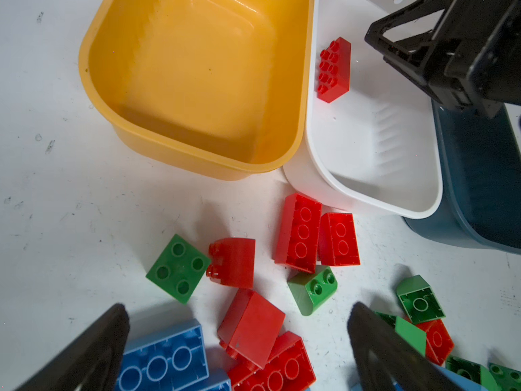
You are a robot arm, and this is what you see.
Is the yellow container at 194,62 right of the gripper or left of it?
Left
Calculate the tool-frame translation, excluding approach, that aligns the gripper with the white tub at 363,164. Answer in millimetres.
Right: 164 millimetres and down: 23 millimetres
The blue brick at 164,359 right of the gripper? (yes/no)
No
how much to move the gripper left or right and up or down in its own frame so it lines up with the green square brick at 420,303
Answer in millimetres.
Right: 197 millimetres and down: 129 millimetres
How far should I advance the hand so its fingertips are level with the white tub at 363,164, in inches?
8.1 inches
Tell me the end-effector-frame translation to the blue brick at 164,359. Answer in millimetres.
Left: 47 millimetres, down: 77 millimetres and forward: 25 millimetres
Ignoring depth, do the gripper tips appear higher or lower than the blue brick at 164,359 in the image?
Higher
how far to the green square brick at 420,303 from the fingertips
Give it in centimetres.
25.5 centimetres
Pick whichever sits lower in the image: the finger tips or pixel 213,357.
Pixel 213,357
